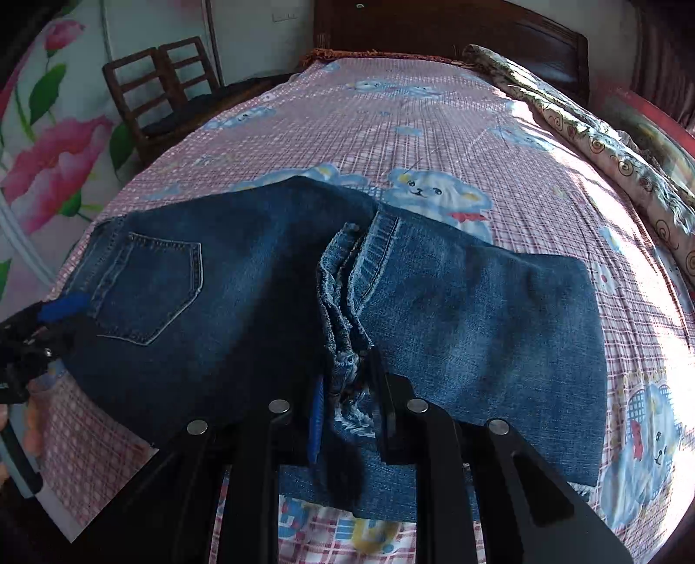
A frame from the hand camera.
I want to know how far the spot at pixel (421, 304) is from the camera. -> 13.8 centimeters
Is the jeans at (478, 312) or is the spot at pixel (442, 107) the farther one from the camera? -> the spot at pixel (442, 107)
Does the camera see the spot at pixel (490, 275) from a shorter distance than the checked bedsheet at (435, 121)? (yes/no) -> yes
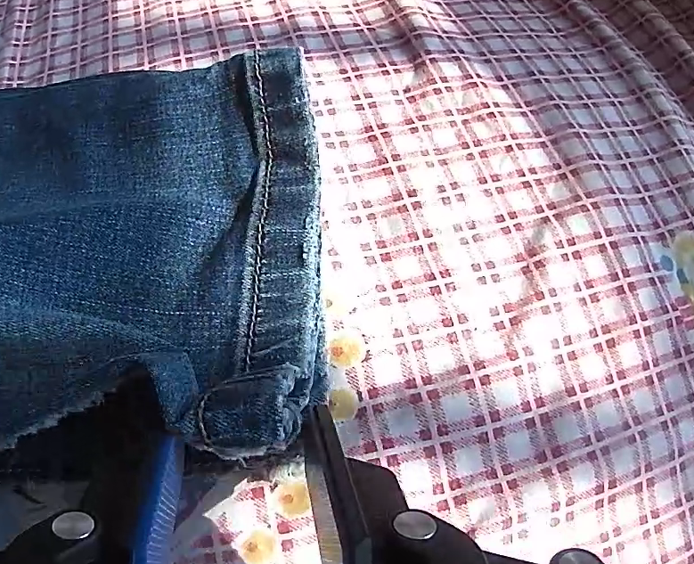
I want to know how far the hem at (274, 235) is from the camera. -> 15.5 centimeters
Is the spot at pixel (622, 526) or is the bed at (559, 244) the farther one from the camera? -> the bed at (559, 244)
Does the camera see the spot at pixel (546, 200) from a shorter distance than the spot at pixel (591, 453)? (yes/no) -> no
